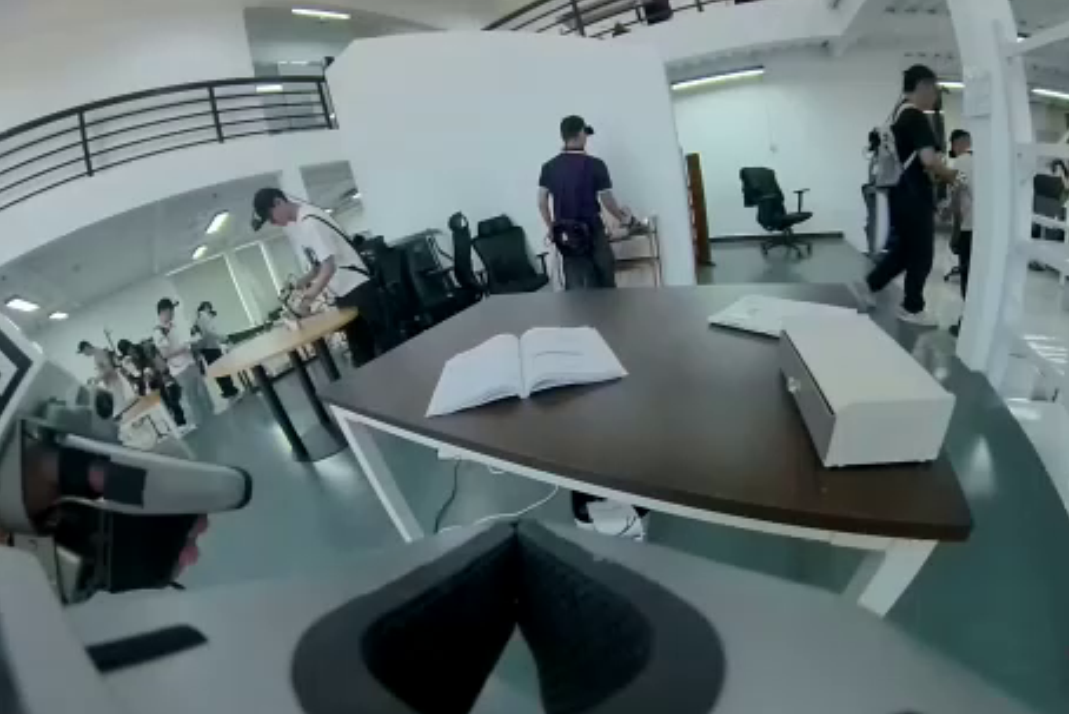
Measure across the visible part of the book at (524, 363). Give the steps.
Physical size ≈ 36.9 cm
Endpoints: (439, 381), (608, 347)
Size in the image = sqrt((608 - 439)^2 + (381 - 347)^2) = 172 px
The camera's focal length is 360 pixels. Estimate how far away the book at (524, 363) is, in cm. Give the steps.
Distance = focal length * physical size / size in the image = 360 * 36.9 / 172 = 77.2 cm
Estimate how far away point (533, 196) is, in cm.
317.2
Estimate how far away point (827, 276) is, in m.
2.90
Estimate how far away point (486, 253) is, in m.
3.35
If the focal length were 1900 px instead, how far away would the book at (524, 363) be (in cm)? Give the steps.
Distance = focal length * physical size / size in the image = 1900 * 36.9 / 172 = 407.6 cm
